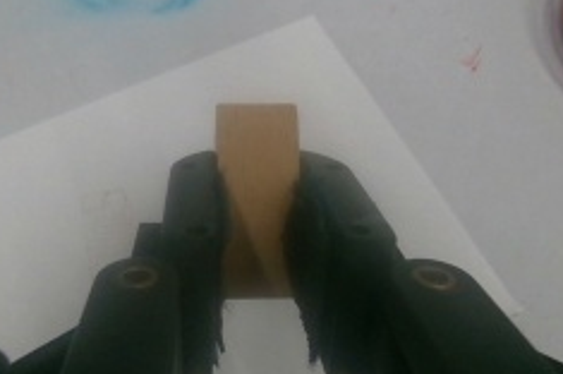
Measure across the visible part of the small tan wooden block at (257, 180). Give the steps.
Real span ≈ 3.7 cm
Edges: (257, 106), (257, 296)
Apparent span = 296 − 106 = 190 px
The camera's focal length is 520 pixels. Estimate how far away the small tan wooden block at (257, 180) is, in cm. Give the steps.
Depth = focal length × real span ÷ apparent span = 520 × 3.7 ÷ 190 = 10.1 cm
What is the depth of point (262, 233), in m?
0.103
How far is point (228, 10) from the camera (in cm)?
17.6
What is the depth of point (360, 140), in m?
0.161
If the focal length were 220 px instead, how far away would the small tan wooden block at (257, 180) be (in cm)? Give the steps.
Depth = focal length × real span ÷ apparent span = 220 × 3.7 ÷ 190 = 4.3 cm
